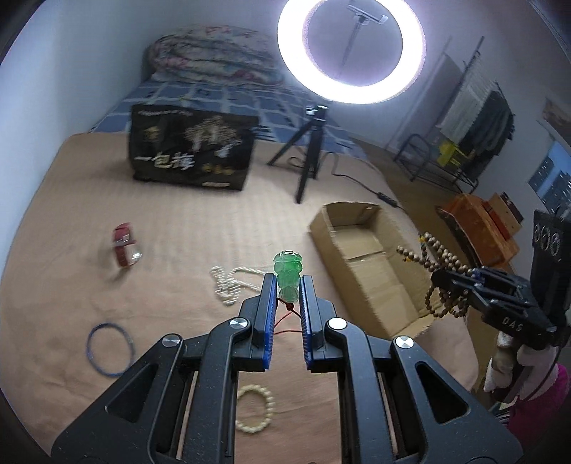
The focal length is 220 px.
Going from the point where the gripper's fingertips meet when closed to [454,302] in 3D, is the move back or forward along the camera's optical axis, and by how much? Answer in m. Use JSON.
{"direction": "forward", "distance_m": 0.020}

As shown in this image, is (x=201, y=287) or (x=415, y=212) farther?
(x=415, y=212)

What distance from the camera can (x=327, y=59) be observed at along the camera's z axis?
29.6 cm

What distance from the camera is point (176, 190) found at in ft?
1.210

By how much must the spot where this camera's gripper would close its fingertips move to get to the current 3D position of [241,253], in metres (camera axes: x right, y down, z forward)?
(-0.069, 0.008, 0.201)

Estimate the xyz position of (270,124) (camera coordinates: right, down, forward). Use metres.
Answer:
(-0.055, -0.360, 0.729)

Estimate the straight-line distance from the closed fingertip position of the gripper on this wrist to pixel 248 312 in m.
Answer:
0.045

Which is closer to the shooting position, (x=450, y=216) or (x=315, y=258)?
(x=315, y=258)

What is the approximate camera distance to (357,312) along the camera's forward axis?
0.294 meters

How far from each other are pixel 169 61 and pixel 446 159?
2428 mm

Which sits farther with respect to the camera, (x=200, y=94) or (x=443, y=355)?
(x=200, y=94)

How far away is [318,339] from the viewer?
0.072 metres

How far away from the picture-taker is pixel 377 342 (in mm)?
69

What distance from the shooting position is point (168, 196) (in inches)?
13.90

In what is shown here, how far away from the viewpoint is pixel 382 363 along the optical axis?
0.061 meters

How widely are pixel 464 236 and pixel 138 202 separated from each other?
195.7 centimetres

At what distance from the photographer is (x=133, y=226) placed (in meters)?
0.288

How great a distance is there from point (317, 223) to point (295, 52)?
296 mm

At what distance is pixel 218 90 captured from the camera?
83.3cm

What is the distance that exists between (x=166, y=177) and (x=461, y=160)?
8.701 ft

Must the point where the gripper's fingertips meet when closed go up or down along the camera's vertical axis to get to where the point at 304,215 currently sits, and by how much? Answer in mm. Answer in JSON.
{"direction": "up", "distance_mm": 55}

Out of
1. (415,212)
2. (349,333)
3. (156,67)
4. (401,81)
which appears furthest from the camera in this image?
(415,212)

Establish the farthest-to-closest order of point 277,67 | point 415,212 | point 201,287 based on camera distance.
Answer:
1. point 415,212
2. point 277,67
3. point 201,287

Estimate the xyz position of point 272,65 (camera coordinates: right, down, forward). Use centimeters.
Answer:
(-6.6, -79.3, 88.3)

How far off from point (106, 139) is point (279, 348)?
59.5 cm

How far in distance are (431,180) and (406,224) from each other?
6.649ft

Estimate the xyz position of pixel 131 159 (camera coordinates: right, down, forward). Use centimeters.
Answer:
(-28.2, -11.9, 31.5)
